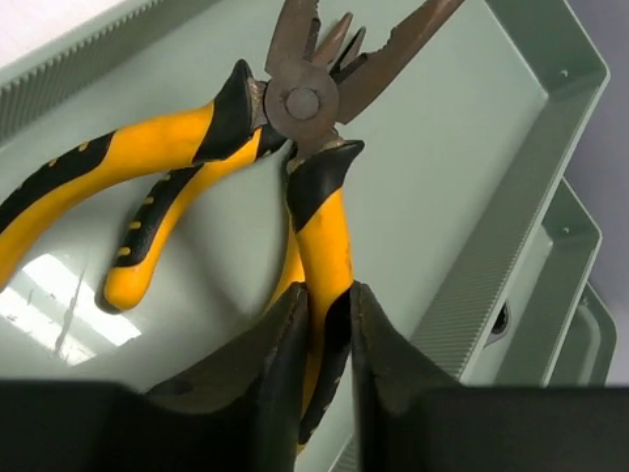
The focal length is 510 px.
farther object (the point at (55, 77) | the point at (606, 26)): The point at (606, 26)
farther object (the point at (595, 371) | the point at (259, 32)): The point at (595, 371)
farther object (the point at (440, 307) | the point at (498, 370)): The point at (498, 370)
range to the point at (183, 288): 17.7 cm
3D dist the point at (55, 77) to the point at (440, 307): 17.1 cm
